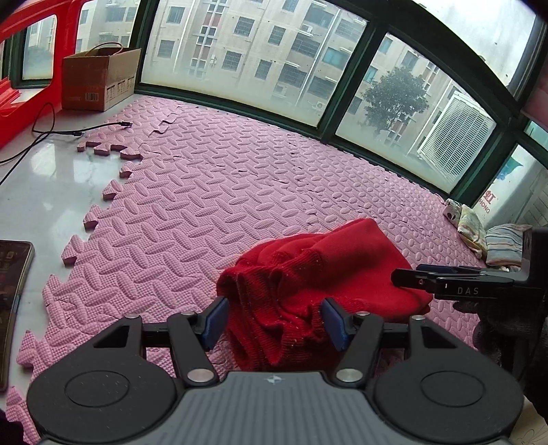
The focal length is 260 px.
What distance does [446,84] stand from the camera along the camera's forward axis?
0.56 m

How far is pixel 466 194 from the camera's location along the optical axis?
790 mm

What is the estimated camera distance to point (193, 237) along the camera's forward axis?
282mm

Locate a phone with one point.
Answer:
(14, 291)

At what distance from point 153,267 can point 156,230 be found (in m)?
0.05

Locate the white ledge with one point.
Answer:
[45,178]

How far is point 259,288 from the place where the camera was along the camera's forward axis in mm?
167

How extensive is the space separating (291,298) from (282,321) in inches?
0.85

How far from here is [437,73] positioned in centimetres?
53.8

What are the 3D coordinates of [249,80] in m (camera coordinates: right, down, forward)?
(-0.072, -0.453, 0.612)

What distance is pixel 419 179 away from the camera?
79.7cm

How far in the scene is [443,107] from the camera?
2.031ft

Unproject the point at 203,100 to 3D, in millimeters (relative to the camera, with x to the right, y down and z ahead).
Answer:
(-199, -394, 614)

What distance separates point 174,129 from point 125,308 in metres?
0.39

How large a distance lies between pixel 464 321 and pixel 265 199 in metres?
0.41

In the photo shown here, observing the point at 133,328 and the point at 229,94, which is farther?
the point at 229,94

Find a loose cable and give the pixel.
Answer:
(62, 132)

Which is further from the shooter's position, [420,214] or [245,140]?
[420,214]

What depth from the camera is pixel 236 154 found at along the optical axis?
45.0 cm

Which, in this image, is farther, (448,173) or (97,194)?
(448,173)

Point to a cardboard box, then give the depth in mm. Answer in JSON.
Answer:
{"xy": [99, 80], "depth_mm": 385}
